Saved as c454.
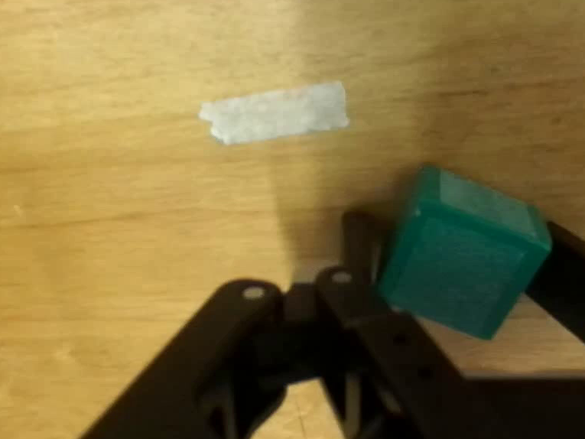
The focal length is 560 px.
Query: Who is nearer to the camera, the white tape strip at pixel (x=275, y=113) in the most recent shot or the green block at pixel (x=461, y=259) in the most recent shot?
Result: Going with the green block.
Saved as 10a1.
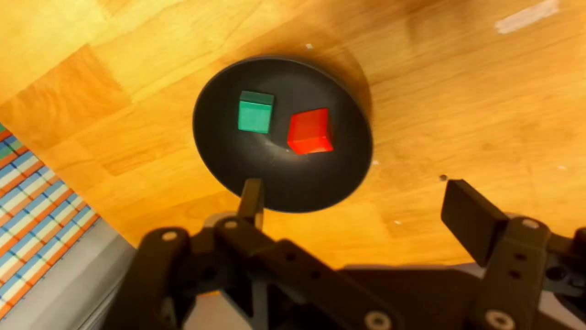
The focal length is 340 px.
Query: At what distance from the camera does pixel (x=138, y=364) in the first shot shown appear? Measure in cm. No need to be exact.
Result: It's 21 centimetres away.
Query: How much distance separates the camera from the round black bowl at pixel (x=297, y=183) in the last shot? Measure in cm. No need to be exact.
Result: Maybe 38 centimetres.
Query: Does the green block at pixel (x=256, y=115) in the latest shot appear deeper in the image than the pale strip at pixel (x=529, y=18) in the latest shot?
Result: yes
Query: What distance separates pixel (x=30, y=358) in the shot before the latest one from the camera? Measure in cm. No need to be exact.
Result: The camera is 22 centimetres from pixel (x=30, y=358) in the shot before the latest one.
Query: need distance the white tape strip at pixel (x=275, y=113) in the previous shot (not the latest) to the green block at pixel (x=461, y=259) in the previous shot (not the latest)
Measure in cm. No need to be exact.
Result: About 6 centimetres apart.
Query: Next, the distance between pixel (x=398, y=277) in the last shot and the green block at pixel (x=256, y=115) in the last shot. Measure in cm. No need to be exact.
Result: Best guess: 28 centimetres.
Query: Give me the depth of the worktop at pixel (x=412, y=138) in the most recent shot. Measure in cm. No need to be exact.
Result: Somewhere near 35 centimetres.
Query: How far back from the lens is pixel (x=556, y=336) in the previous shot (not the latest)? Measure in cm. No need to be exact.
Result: Roughly 16 centimetres from the viewpoint.
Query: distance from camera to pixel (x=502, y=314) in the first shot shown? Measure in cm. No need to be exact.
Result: It's about 14 centimetres away.
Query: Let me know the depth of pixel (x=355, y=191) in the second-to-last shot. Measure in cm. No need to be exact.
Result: That's 16 centimetres.
